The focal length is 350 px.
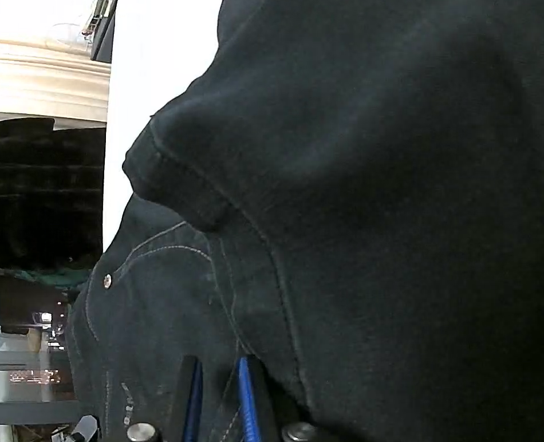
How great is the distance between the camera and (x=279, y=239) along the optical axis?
0.361 ft

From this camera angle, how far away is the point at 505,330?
67mm

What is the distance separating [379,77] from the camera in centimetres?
8.3

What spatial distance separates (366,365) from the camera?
0.091 meters

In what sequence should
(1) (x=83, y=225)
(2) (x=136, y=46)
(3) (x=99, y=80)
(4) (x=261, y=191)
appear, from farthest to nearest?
1. (3) (x=99, y=80)
2. (1) (x=83, y=225)
3. (2) (x=136, y=46)
4. (4) (x=261, y=191)

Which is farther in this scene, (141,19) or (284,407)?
(141,19)

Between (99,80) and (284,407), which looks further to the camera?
(99,80)

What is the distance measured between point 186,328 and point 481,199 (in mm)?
136

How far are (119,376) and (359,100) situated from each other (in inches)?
8.21

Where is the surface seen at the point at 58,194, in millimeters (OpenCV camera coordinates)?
(-599, -94, 876)

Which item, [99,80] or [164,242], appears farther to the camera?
[99,80]

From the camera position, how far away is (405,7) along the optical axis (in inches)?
3.07

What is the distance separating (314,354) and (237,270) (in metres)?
0.043

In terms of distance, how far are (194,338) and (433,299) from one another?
11.1 centimetres

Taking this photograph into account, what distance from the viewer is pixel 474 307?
7.2 cm

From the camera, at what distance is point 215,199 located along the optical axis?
0.405 feet

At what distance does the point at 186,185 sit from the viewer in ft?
0.399

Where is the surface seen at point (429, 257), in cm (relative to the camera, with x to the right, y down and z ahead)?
(3.9, 0.8, 8.0)

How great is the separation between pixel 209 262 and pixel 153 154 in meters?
0.057

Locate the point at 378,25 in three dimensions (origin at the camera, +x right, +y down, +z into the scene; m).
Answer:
(0.031, -0.054, 0.083)

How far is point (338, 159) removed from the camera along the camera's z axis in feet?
0.291

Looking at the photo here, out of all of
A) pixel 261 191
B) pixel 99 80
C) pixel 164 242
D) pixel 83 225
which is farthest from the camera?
pixel 99 80

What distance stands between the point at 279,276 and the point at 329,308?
0.021 m
